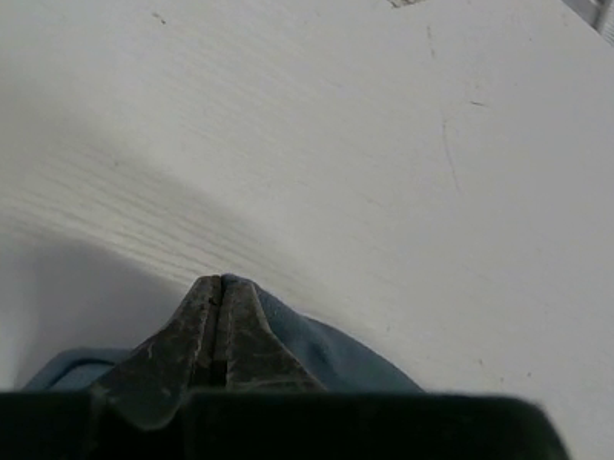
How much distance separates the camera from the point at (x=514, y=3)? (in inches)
It's roughly 12.7 inches from the lens.

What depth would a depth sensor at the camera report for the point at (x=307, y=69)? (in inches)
Depth: 10.1 inches.

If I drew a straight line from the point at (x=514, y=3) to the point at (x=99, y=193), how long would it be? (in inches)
About 9.3 inches apart.

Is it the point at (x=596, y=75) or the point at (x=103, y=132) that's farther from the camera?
The point at (x=596, y=75) lies farther out.

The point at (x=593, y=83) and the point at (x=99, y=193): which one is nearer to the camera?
The point at (x=99, y=193) is in front.

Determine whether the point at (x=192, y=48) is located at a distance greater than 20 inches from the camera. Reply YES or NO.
NO

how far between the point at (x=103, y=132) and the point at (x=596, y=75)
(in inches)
My estimate is 11.2 inches.

